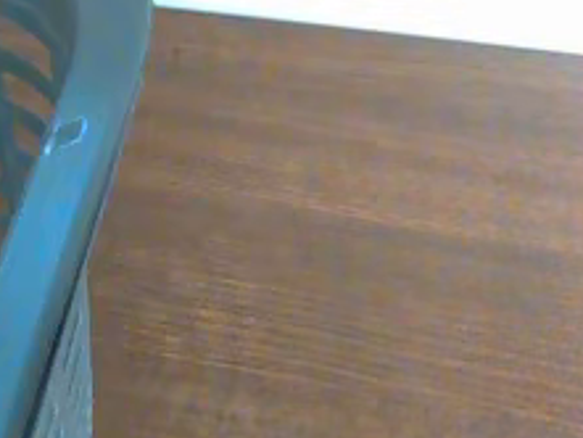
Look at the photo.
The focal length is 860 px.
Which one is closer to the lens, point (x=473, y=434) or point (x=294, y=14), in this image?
point (x=473, y=434)

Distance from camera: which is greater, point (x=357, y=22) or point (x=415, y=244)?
point (x=357, y=22)

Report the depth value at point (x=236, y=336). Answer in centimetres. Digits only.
46.7

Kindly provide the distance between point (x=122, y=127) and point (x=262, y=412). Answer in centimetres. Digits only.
28.3

